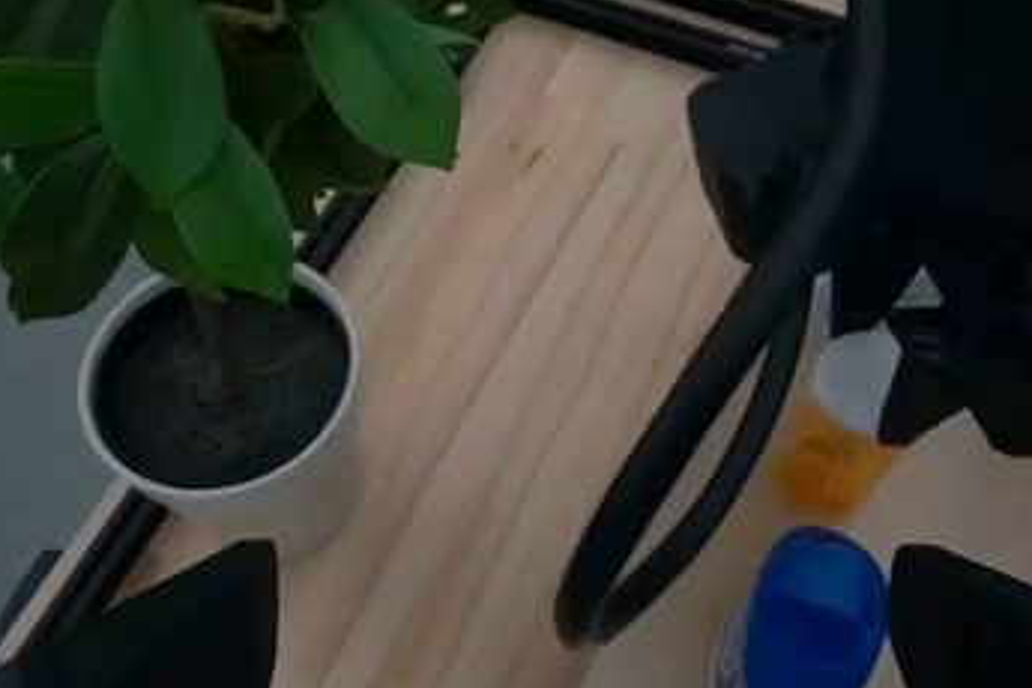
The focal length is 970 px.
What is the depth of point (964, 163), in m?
0.191
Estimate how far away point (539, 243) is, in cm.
65.3
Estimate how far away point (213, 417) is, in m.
0.462
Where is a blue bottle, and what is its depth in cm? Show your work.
Pixel: (797, 647)
Edge pixels: (744, 602), (868, 674)
Size in pixels = √((868 − 744)² + (674 − 602)²) = 143 px
Actual size ≈ 4.3 cm
Depth = focal length × actual size / size in pixels = 970 × 4.3 / 143 = 29.2 cm
